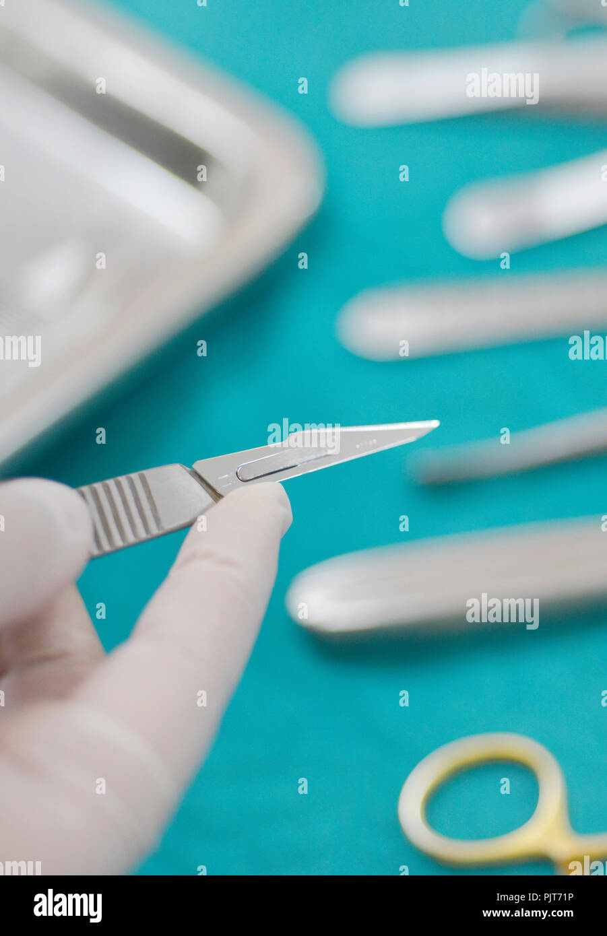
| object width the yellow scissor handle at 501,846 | 1.0 inches. |
